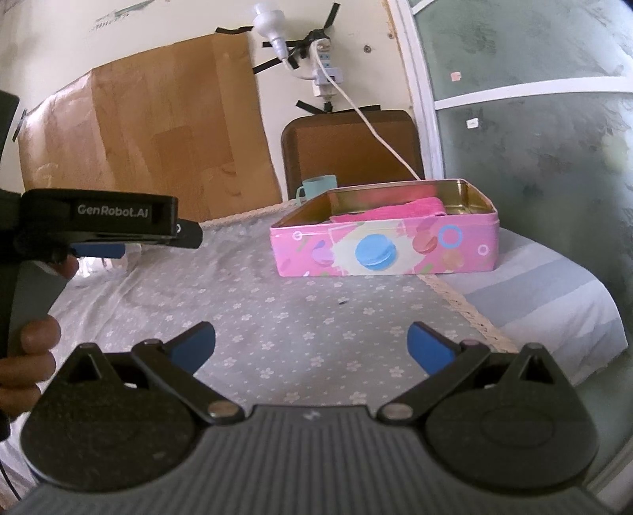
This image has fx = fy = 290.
Please report how much more distance separates the camera from the spot at (276, 197) than from the spot at (365, 197).
9.4 cm
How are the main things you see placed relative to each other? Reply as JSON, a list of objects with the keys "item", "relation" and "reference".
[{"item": "pink tin", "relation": "on", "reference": "grey floral cloth"}, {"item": "bright pink item", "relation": "in", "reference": "pink tin"}, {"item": "light blue mug", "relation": "behind", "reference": "pink tin"}, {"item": "brown board", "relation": "behind", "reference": "light blue mug"}]
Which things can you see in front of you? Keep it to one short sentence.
I see a pink tin, a blue round cap, a mug, a brown board, cardboard, a light bulb, a white cable, tablecloths and a hand holding a device.
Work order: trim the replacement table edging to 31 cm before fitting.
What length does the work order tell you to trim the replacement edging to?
The edging should be trimmed to 31 cm.
Tell me if the pink macaron-print tin at (379, 252) is nearer to the camera than 16 cm.
No
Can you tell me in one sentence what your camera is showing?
A black gripper with blue pads faces an open pink tin on a table covered with a grey floral cloth, while a hand holds another GenrobotAI device at the left.
How far is the spot at (203, 203) from me, looking through this camera?
67.5 cm
